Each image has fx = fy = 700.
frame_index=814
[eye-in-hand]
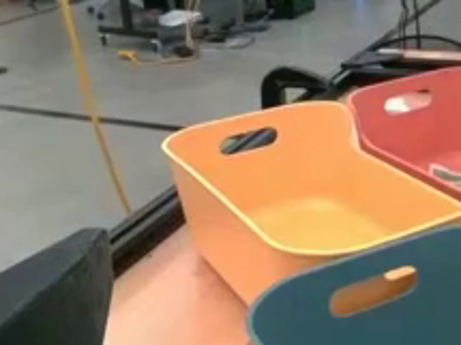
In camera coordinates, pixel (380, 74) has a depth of 783 mm.
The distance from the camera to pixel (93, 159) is 2407 mm.
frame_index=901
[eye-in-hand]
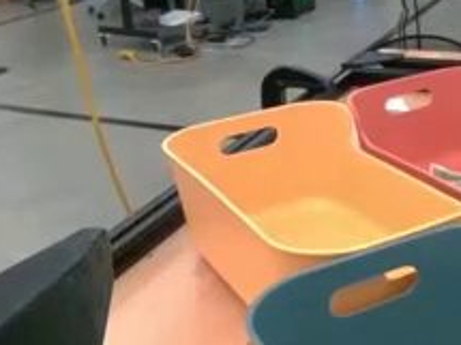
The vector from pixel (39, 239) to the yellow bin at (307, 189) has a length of 1532 mm.
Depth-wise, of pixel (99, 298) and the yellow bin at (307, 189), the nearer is pixel (99, 298).
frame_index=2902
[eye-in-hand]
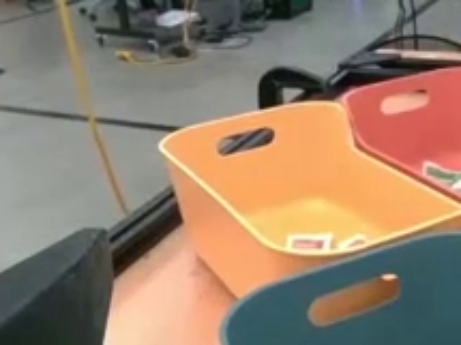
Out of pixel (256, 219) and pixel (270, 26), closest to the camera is pixel (256, 219).
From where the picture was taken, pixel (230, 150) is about 510 mm away.
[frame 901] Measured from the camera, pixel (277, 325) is 304 mm away.
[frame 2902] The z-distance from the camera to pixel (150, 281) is 480 mm.
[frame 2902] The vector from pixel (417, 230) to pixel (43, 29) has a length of 4253 mm.
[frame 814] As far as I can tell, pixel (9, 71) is 3519 mm from the camera.
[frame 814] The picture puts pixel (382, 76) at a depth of 782 mm.
